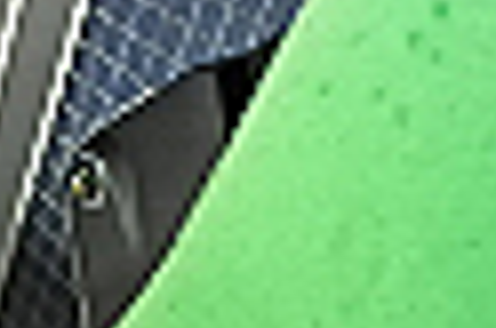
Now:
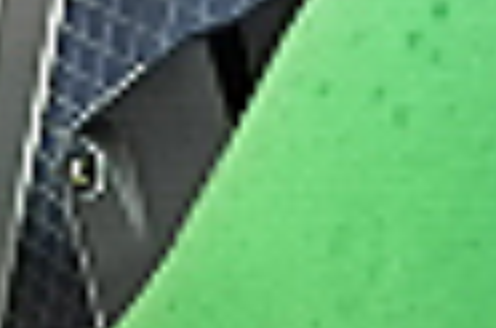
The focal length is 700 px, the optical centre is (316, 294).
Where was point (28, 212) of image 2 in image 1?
[28, 217]
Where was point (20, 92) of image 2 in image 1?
[33, 101]
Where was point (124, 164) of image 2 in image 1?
[124, 180]
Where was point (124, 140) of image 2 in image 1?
[126, 156]
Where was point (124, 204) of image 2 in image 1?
[120, 218]
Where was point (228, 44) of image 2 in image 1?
[234, 76]
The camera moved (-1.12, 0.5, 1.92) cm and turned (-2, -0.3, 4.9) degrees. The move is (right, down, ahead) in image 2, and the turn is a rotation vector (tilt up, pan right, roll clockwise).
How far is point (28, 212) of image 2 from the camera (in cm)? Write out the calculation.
In image 1: (28, 217)
Lens distortion: small
Corrected for the turn = (28, 217) rotated by (2, 0.3, -4.9) degrees = (25, 217)
Shift in y = 217 - 212 = 5 px, too small to triangulate
Estimated depth: about 117.0 cm
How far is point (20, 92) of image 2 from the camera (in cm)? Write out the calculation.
In image 1: (33, 101)
Lens distortion: small
Corrected for the turn = (33, 101) rotated by (2, 0.3, -4.9) degrees = (18, 100)
Shift in y = 100 - 92 = 8 px, too small to triangulate
Estimated depth: about 112.4 cm
